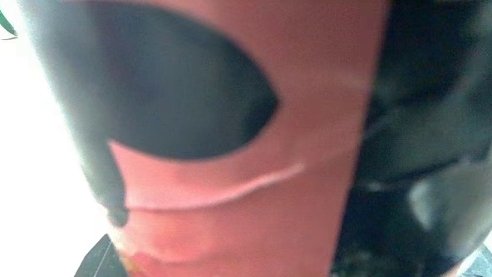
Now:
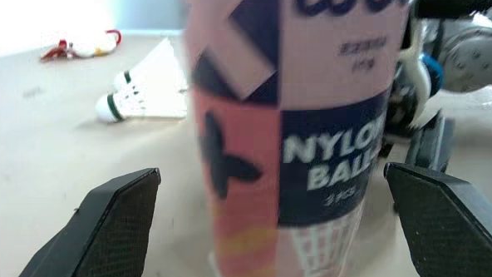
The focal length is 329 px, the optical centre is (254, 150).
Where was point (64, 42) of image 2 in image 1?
out of view
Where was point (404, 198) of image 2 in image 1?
on the gripper
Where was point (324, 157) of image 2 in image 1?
moved
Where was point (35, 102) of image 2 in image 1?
out of view
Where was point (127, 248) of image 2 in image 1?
on the gripper
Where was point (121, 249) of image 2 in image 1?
on the gripper
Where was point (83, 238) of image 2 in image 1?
on the gripper
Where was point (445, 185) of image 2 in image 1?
on the gripper
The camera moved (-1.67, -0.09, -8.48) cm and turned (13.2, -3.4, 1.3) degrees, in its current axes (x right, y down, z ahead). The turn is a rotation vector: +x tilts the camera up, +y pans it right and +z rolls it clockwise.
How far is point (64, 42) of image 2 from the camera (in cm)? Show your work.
Match in image 1: out of view, so can't triangulate
Depth: about 55.1 cm
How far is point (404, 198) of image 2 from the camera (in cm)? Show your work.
Match in image 1: it moves with the camera, so can't triangulate
Depth: about 8.9 cm
